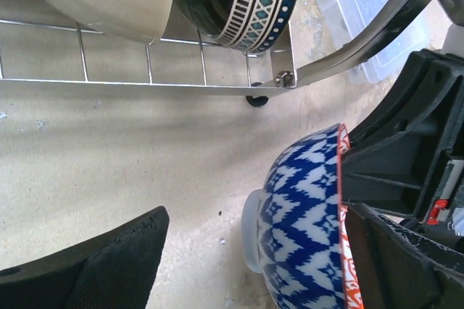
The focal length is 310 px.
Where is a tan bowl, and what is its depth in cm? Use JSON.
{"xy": [123, 9], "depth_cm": 14.0}
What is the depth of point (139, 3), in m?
0.140
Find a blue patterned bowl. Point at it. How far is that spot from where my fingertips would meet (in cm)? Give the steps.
Where the fingertips would meet: pixel (262, 211), depth ≈ 14.8 cm
Blue patterned bowl: pixel (238, 11), depth ≈ 17.6 cm
Forward = object depth − fingertip depth = 17.6 − 14.8 = 2.8 cm
Right of the fingertips ≈ -1.5 cm
Down from the fingertips ≈ -10.9 cm
Distance = √(forward² + right² + down²) = √(2.8² + (-1.5)² + (-10.9)²) = 11.4 cm
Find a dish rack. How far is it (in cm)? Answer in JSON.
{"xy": [292, 77], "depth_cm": 24.1}
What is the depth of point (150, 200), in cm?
24.9
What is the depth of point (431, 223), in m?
0.196
